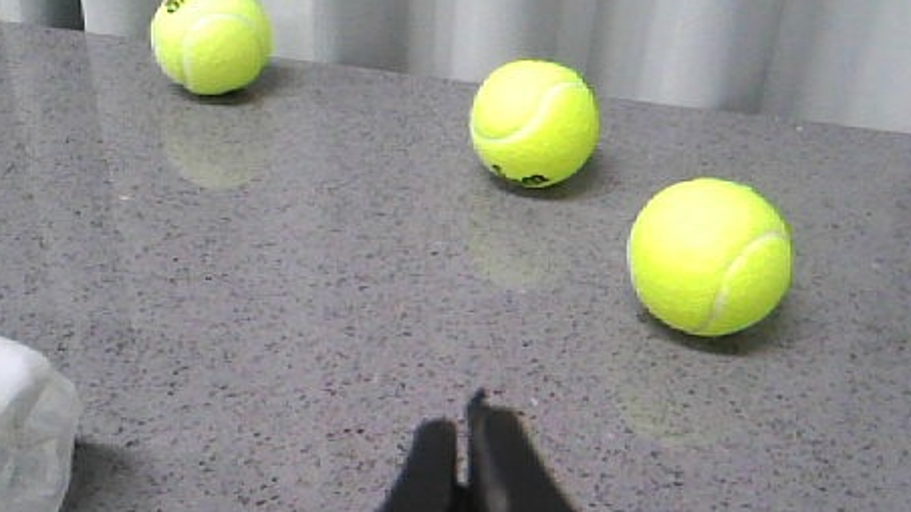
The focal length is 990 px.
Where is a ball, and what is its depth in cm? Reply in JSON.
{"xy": [710, 250], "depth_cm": 39.5}
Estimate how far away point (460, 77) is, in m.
0.66
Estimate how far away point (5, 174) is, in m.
0.51
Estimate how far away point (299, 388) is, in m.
0.38
